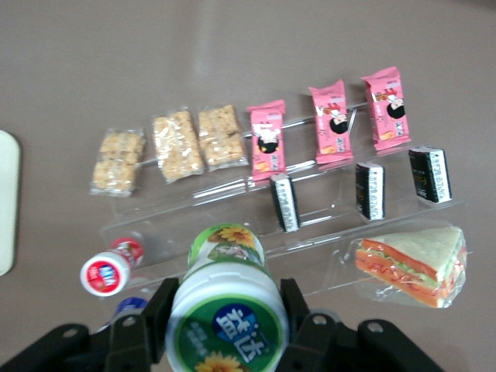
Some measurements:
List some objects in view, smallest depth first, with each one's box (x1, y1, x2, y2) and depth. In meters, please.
white plastic object: [166, 262, 289, 371]; 0.122 m
wrapped sandwich: [355, 226, 467, 308]; 0.314 m
red white small bottle: [80, 236, 143, 297]; 0.378 m
black white small box: [270, 173, 301, 232]; 0.399 m
black white small box: [356, 162, 385, 220]; 0.401 m
black white small box: [408, 146, 452, 203]; 0.406 m
pink snack packet: [309, 80, 353, 164]; 0.457 m
pink snack packet: [362, 67, 411, 150]; 0.458 m
pink snack packet: [247, 100, 286, 181]; 0.459 m
wrapped cereal bar: [199, 105, 249, 170]; 0.483 m
wrapped cereal bar: [91, 129, 145, 197]; 0.486 m
wrapped cereal bar: [153, 110, 204, 183]; 0.488 m
white plastic object: [0, 130, 20, 275]; 0.513 m

